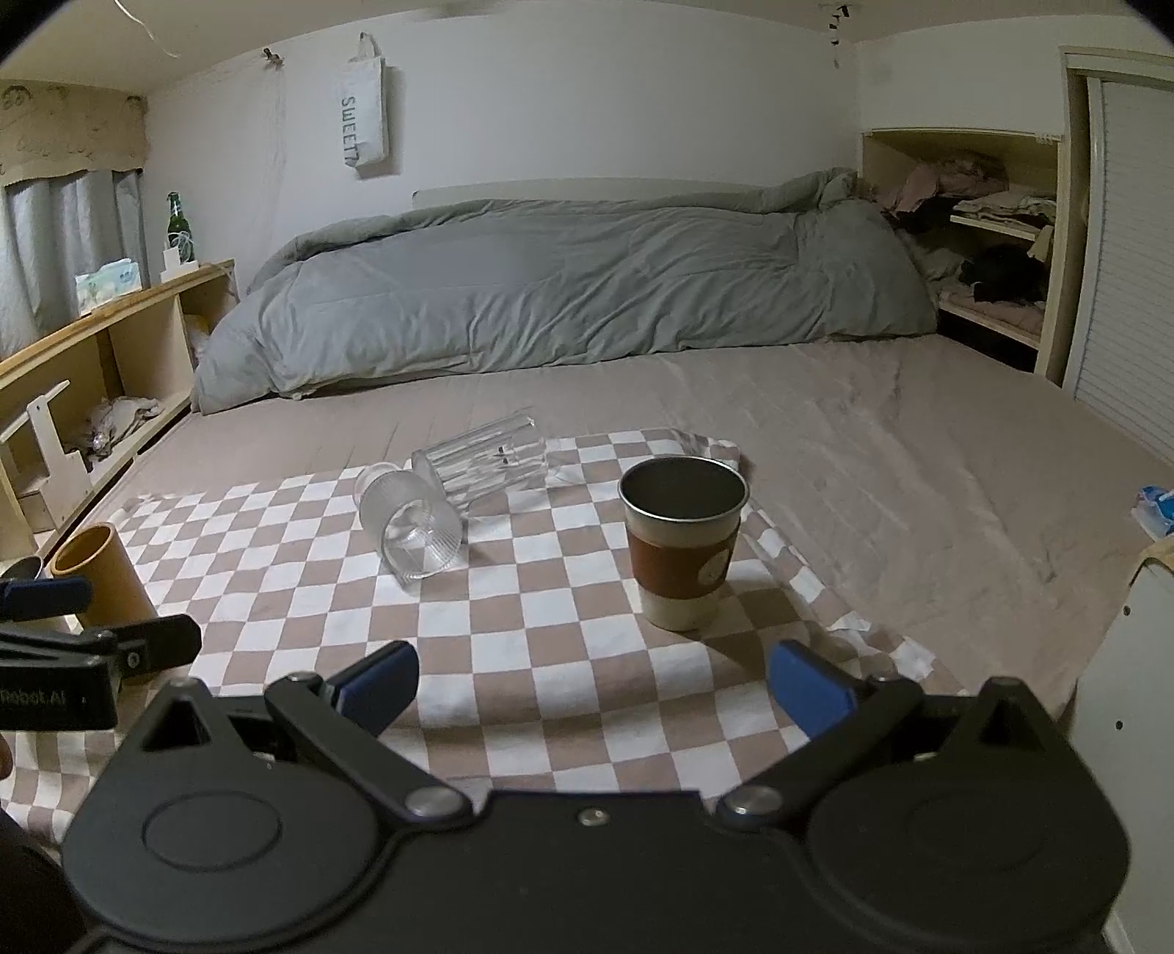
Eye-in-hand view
depth check: moving the cup at <682, 505> to the green bottle at <177, 227>, does it go closer to the camera or farther from it?
Options: closer | farther
Answer:
farther
Is the cup at <682, 505> more than 30 mm in width?
Options: Yes | No
Answer:
Yes
To get the green bottle at <177, 227> over to the cup at <682, 505>, would it have to go right or left in the image?
Options: right | left
Answer:
right
